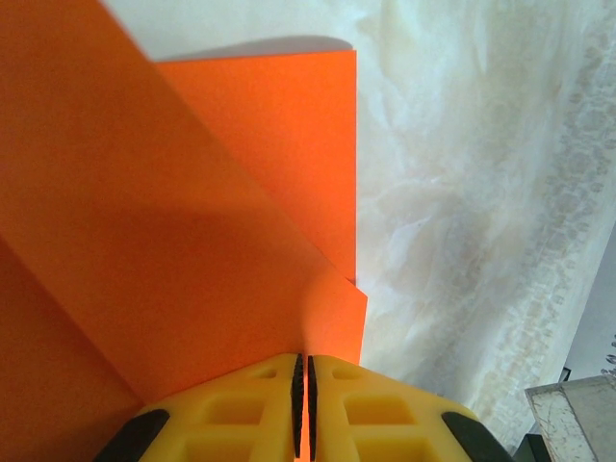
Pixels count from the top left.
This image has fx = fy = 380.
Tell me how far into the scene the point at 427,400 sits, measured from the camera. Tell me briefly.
Its depth is about 0.068 metres.
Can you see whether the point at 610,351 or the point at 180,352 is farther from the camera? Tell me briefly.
My answer is the point at 610,351.
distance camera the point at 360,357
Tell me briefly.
I'd estimate 0.114 metres.
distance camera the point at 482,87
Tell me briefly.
Its depth is about 0.122 metres.
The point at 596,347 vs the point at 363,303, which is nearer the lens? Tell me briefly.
I'd say the point at 363,303.
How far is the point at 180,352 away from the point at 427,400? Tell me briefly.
Straight line: 0.046 metres.
